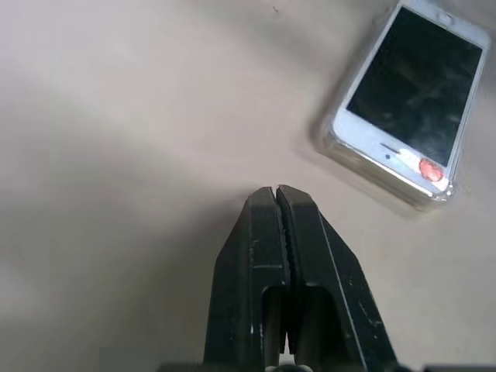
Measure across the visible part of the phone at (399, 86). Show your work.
Real span ≈ 5.2 cm
Edge pixels: (362, 63), (464, 127)
Apparent span = √((464 - 362)² + (127 - 63)²) = 120 px
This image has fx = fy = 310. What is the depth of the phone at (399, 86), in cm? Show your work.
Distance from the camera = focal length × real span / apparent span = 310 × 5.2 / 120 = 13.4 cm
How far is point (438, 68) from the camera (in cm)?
14.4
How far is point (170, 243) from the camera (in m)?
0.093
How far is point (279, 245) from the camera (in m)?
0.066
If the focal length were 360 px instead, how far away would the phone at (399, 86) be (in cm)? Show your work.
Distance from the camera = focal length × real span / apparent span = 360 × 5.2 / 120 = 15.6 cm
